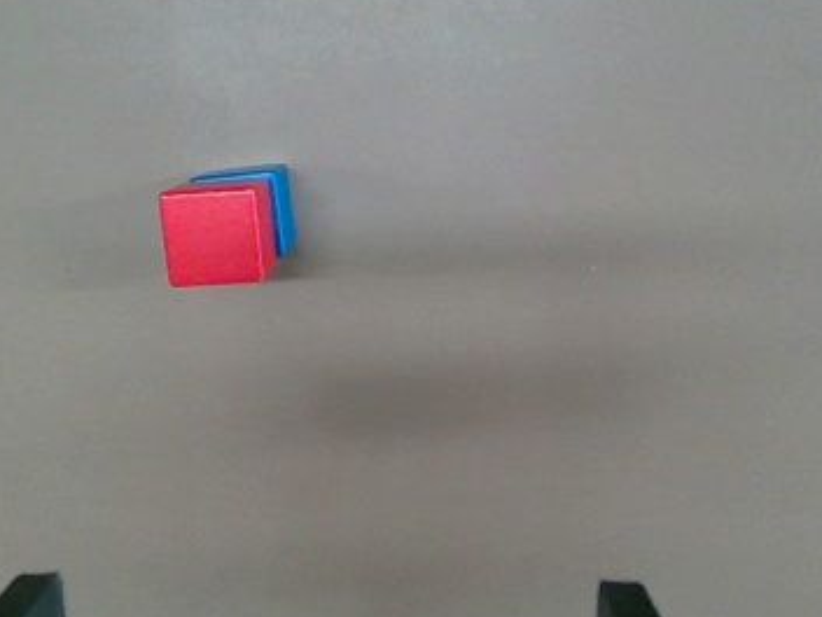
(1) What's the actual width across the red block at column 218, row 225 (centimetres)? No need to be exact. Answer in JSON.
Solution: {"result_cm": 5}
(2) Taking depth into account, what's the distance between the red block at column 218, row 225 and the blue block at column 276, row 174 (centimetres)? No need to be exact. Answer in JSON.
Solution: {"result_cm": 7}
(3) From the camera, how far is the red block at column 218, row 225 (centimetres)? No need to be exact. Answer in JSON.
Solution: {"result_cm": 45}
